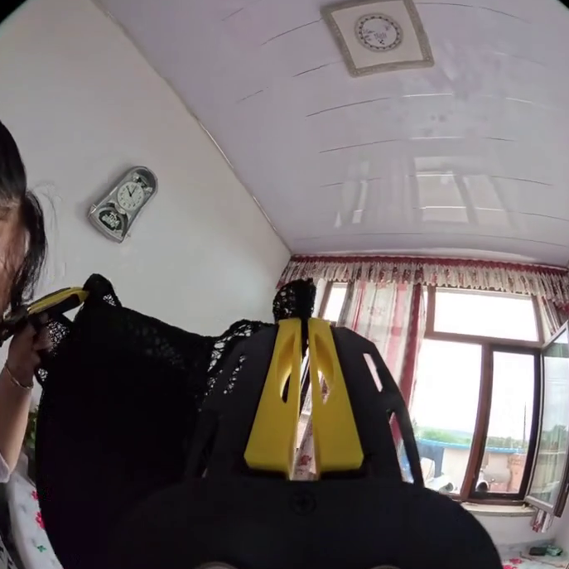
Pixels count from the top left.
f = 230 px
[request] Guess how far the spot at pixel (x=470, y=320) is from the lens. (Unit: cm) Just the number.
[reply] 185.9
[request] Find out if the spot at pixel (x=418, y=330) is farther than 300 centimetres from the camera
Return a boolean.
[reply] False
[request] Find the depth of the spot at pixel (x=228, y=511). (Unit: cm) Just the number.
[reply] 3.5
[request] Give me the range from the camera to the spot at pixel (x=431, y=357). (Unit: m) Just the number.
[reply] 1.877
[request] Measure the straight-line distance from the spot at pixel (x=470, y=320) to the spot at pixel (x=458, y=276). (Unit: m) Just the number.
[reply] 0.461
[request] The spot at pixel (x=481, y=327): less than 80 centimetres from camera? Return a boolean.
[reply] False
